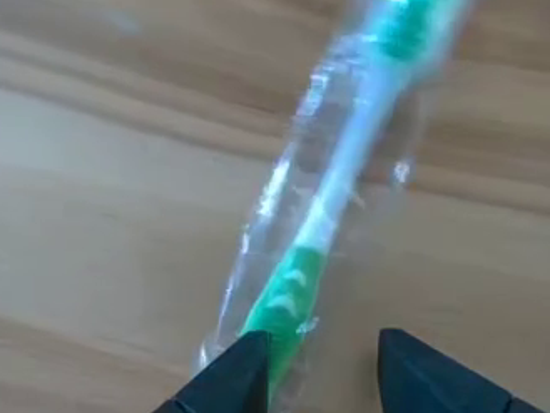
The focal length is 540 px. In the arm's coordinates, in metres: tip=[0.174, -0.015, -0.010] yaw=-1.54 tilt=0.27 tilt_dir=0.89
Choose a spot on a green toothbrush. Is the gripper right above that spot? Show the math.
Green toothbrush: pixel (345, 173)
Going straight down, the gripper lands at: (331, 347)
Error right in the image ≈ 0.002 m
Error up in the image ≈ 0.035 m
Image right, in the arm's axes = (cos(yaw), sin(yaw)) = (cos(-1.54), sin(-1.54)) = (0.031, -1.000)
Image up, in the arm's axes = (-sin(yaw), cos(yaw)) = (1.000, 0.031)
Move = error right × image right + error up × image up = 0.002 × (0.031, -1.000) + 0.035 × (1.000, 0.031) = (0.035, -0.001) m
Target = tip + move = (0.174, -0.015) + (0.035, -0.001) = (0.209, -0.016) m
Length of the move = √(0.035² + (-0.001)²) = 0.035 m
Lined up (within 0.02 m)? 0.035 ≥ 0.02, so no
